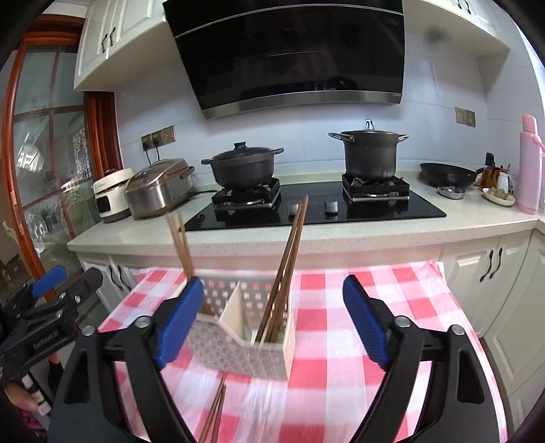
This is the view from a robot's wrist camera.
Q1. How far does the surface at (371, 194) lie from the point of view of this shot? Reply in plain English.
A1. About 61.2 cm from the camera.

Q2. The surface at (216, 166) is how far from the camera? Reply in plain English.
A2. I'd say 66.8 cm.

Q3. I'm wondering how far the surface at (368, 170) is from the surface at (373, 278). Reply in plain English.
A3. My estimate is 34.6 cm.

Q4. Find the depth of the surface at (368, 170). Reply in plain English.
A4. I'd say 59.9 cm.

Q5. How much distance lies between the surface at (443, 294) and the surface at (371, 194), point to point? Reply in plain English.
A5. It comes to 38.5 cm.

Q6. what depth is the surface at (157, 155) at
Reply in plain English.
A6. Maybe 104.5 cm.

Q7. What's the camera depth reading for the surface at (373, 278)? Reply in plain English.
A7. Looks like 42.9 cm.

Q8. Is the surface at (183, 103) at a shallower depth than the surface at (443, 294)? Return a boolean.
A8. False

